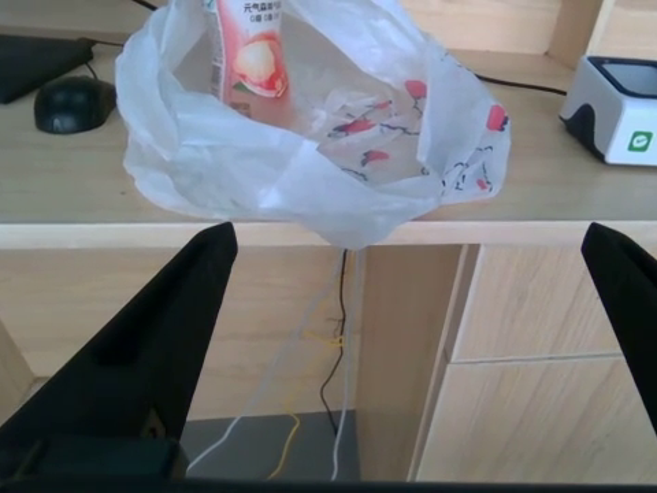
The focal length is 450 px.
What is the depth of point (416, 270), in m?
0.484
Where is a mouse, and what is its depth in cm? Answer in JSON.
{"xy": [74, 102], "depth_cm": 38.4}
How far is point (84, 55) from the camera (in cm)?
53.1
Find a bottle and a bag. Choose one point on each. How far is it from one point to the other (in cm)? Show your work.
Bottle: pixel (251, 77), depth: about 35.2 cm
Bag: pixel (394, 149), depth: about 37.9 cm
Gap in the image plane: about 12.6 cm
Depth gap = 37.9 - 35.2 = 2.7 cm
Distance = sqrt(gap in the image plane^2 + depth gap^2) = sqrt(12.6^2 + 2.7^2) = 12.9 cm
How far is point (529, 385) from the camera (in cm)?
43.9
